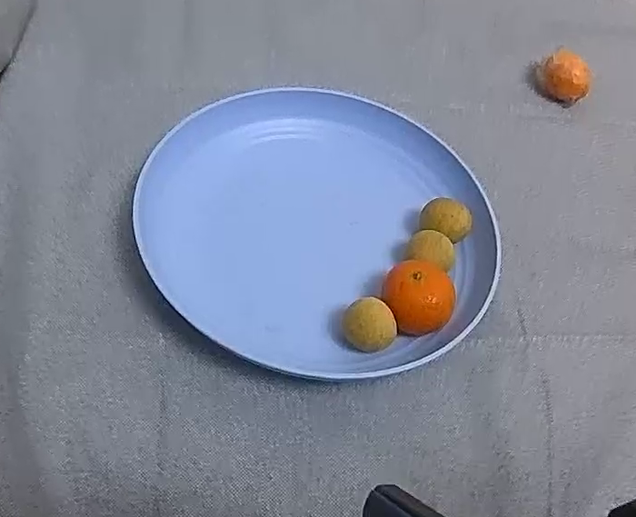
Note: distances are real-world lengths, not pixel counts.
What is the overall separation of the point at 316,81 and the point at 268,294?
0.618ft

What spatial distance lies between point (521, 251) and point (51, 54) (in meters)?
0.337

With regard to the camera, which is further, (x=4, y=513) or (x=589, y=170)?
(x=589, y=170)

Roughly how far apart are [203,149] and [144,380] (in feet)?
0.479

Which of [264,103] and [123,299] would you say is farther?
[264,103]

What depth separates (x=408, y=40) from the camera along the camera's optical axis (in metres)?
0.510

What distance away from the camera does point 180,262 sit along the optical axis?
0.342 metres

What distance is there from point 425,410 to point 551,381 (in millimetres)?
76

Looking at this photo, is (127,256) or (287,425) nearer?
(287,425)

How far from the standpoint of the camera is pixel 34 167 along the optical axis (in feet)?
1.203

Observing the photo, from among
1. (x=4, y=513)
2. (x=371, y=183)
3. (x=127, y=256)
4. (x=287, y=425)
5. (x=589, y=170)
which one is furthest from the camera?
(x=589, y=170)

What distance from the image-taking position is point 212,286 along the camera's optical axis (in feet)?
1.114

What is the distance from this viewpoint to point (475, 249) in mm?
371

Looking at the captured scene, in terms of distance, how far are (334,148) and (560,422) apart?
20.5 centimetres

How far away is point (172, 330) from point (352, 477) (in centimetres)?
11.4

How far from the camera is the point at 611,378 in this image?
0.351m

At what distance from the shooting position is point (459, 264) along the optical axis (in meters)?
0.369

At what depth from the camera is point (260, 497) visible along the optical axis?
11.35 inches

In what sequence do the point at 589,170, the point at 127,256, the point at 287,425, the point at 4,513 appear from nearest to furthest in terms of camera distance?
the point at 4,513
the point at 287,425
the point at 127,256
the point at 589,170

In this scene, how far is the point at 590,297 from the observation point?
1.251ft

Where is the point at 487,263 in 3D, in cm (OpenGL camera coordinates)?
(9.2, -0.2, -35.9)

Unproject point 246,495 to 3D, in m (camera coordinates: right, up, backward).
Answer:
(-0.029, -0.105, -0.288)

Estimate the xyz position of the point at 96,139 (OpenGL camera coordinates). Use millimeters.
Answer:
(-134, 76, -399)
